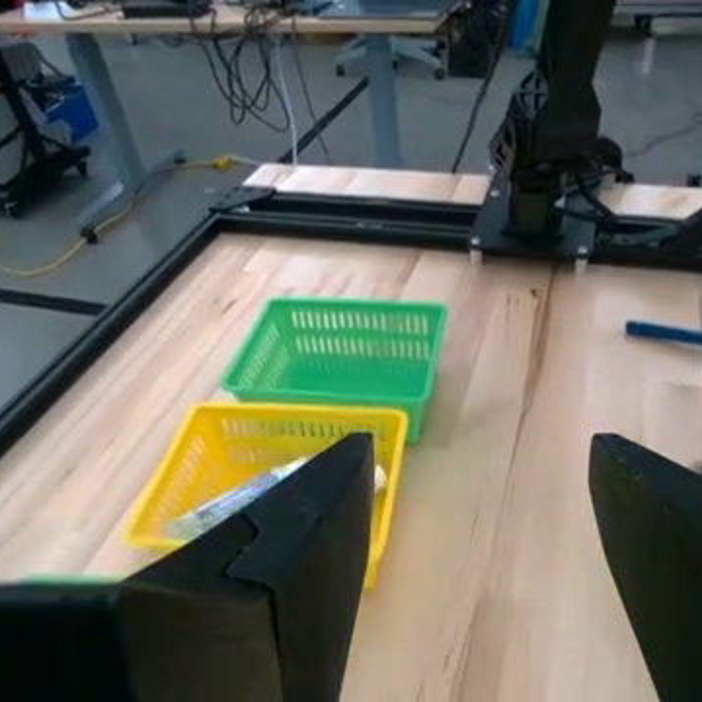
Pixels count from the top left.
How far off are the gripper fingertips from the green bin near <334, 351>, in inches?
=> Around 17.5 inches.
